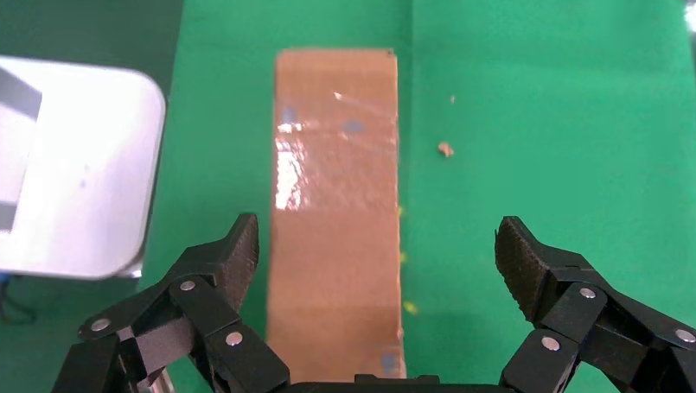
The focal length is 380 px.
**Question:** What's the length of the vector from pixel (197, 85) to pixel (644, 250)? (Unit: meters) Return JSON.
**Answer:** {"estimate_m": 0.523}

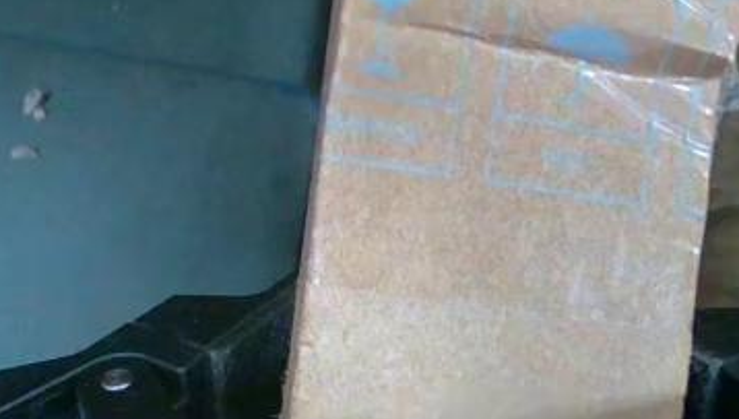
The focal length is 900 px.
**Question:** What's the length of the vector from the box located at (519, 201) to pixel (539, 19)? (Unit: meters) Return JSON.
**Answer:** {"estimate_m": 0.023}

